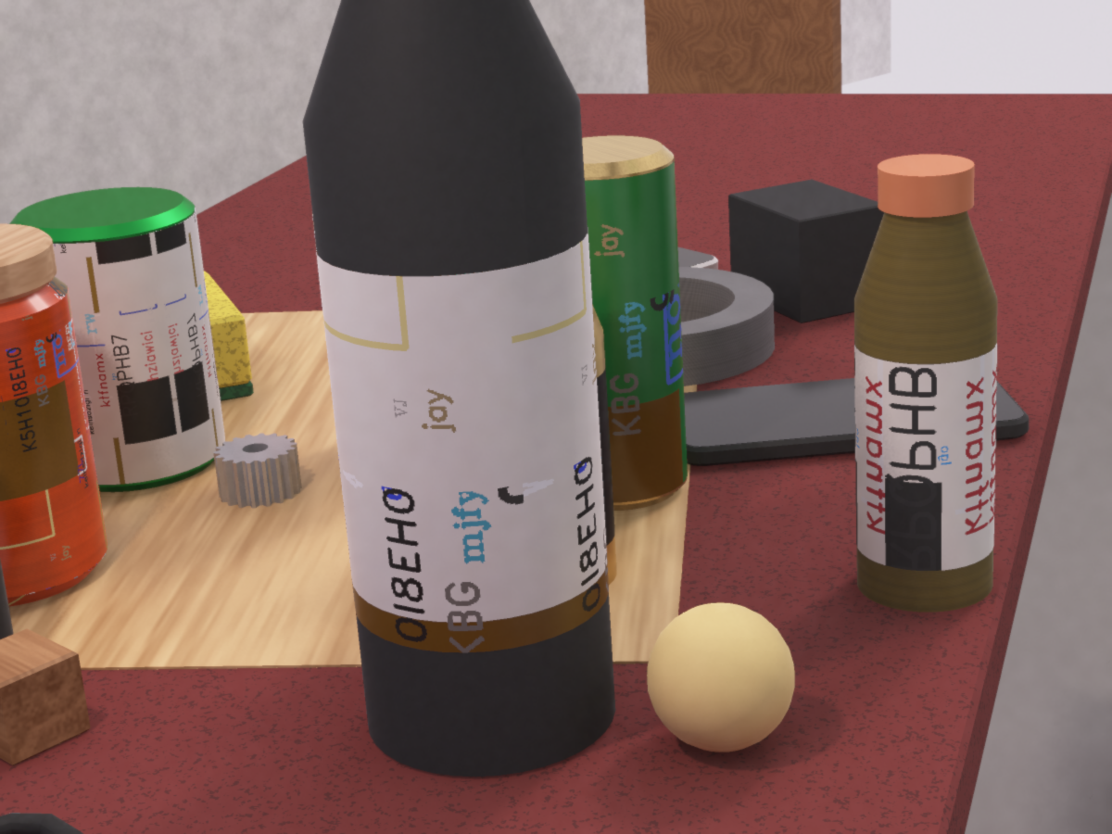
Input: camera distance: the box at 803,245 less than the can at 138,330? Return JSON.
Output: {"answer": false}
Input: Depth-wise, which is further back, the gear at 258,470 or the bottle at 925,394? Return JSON.
Output: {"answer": "gear"}
Input: how far the bottle at 925,394 from the can at 138,330
Use inches. Return JSON.
Output: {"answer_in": 12.5}
Input: For the spot at pixel 447,642 and the spot at pixel 229,511, which is farther from the camera? Return JSON.
Output: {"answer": "spot at pixel 229,511"}
Input: The spot at pixel 419,477 and the spot at pixel 243,492: which of them is farther from the lens? Return JSON.
Output: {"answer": "spot at pixel 243,492"}
Input: Who's closer to the camera, the spot at pixel 150,440 or the spot at pixel 309,55? Return JSON.
Output: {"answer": "spot at pixel 150,440"}
